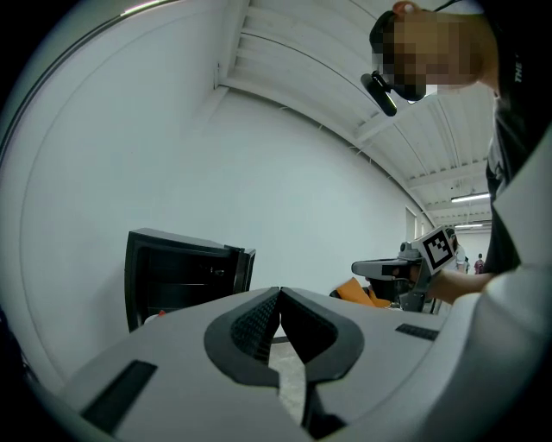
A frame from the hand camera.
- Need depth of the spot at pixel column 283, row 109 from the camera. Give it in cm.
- I'd estimate 133.3 cm.
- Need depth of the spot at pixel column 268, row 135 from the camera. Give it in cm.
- I'd estimate 124.8 cm.
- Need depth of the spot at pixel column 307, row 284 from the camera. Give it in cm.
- I'd estimate 126.3 cm.
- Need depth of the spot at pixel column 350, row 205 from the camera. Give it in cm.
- I'd estimate 153.5 cm.
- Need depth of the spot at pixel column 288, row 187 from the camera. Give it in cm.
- I'd estimate 128.0 cm.
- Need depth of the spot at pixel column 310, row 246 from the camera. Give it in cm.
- I'd estimate 131.2 cm.
